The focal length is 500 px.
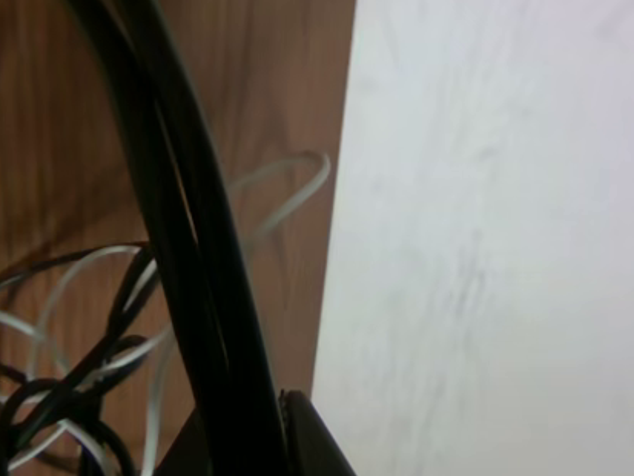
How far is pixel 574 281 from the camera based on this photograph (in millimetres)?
394

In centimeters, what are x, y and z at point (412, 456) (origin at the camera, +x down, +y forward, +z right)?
(23.2, 54.0, 9.9)

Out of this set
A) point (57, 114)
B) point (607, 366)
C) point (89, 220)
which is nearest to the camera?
point (57, 114)

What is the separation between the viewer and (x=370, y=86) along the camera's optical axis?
444mm

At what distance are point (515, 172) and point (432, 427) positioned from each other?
0.882ft

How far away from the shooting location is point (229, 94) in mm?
346

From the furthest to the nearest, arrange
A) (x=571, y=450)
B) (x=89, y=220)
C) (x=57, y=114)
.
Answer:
(x=571, y=450), (x=89, y=220), (x=57, y=114)

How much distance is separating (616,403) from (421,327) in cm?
15.7

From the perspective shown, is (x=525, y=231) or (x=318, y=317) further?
(x=318, y=317)

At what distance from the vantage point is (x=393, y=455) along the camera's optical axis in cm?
55.5

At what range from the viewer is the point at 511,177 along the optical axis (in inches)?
15.65

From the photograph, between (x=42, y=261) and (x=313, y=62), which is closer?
(x=42, y=261)

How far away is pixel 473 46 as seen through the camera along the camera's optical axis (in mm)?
385

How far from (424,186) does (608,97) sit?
0.470 feet

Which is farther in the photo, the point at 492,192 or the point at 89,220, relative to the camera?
the point at 492,192

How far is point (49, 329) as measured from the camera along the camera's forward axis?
0.287 meters

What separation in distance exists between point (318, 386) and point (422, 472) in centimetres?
14.3

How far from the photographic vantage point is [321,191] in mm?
479

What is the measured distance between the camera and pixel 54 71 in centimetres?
24.2

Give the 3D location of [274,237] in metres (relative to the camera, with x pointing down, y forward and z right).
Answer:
(-0.001, 0.442, -0.039)

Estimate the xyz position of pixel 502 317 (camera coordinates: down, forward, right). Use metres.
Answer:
(0.066, 0.435, 0.152)

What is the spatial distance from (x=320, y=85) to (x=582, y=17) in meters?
0.188

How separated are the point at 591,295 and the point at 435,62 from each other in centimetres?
21.1
